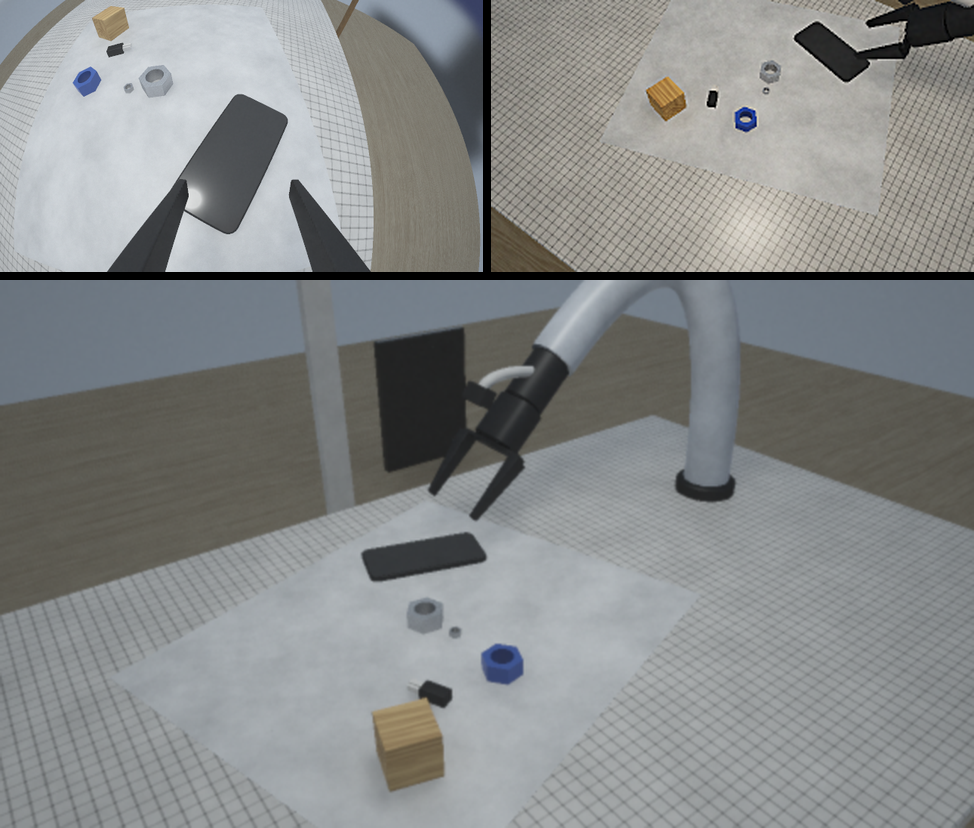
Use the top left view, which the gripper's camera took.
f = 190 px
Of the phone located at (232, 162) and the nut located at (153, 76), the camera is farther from the nut.
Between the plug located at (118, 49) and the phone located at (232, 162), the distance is two hundred sixty-five millimetres.
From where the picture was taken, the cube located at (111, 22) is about two hundred fifty-three millimetres away.
